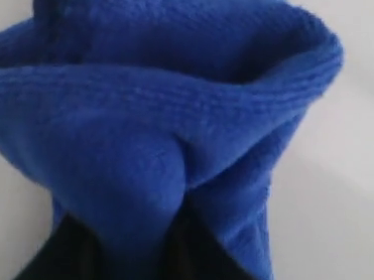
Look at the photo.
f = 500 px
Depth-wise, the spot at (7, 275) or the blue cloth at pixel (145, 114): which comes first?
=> Looks like the blue cloth at pixel (145, 114).
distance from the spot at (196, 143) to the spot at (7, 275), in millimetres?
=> The distance is about 98 millimetres.
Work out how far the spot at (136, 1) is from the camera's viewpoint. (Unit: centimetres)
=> 8.7 centimetres, roughly.
